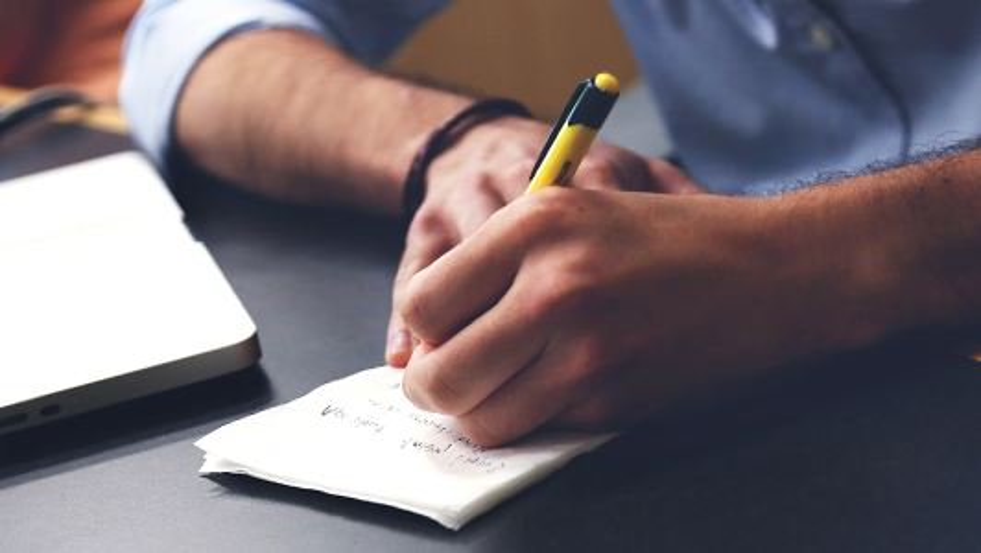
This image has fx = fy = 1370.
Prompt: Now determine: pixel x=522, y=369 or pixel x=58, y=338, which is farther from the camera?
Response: pixel x=58, y=338

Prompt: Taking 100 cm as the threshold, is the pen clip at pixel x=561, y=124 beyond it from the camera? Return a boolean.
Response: False

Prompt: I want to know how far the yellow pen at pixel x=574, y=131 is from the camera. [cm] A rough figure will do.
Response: 52

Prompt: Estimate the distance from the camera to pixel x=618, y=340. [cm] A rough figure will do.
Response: 49

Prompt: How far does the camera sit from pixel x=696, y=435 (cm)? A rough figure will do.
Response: 49

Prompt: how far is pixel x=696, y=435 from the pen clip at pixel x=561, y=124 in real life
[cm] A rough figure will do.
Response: 13

